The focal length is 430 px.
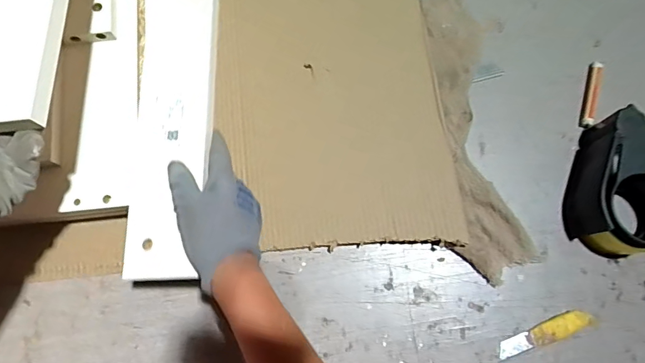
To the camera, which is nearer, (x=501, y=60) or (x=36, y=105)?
(x=36, y=105)

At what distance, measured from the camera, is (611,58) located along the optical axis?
566 millimetres

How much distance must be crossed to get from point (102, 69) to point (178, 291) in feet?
0.882

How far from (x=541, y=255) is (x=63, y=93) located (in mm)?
581

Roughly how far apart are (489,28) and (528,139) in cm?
15.6

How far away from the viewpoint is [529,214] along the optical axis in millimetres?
529

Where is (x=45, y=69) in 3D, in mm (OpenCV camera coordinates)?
(-232, -94, 363)

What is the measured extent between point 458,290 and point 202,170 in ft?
1.036

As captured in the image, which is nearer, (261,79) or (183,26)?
(183,26)

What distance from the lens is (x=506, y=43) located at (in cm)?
56.6

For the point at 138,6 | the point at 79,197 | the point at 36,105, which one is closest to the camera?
the point at 36,105

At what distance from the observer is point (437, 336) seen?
1.590ft

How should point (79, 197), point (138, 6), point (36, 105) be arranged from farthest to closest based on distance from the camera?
point (138, 6) > point (79, 197) > point (36, 105)

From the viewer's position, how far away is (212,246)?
0.382 metres

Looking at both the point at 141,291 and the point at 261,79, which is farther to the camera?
the point at 261,79

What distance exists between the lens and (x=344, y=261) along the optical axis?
50.5 cm

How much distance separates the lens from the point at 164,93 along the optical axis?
0.462 metres

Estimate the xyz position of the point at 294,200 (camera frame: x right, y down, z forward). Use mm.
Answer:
(-34, 22, 521)

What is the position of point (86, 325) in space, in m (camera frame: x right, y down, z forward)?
(-0.266, 0.162, 0.486)

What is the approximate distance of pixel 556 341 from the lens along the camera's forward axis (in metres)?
0.475

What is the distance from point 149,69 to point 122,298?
261 millimetres

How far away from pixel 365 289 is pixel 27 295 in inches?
15.13

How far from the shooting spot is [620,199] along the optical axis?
553 millimetres
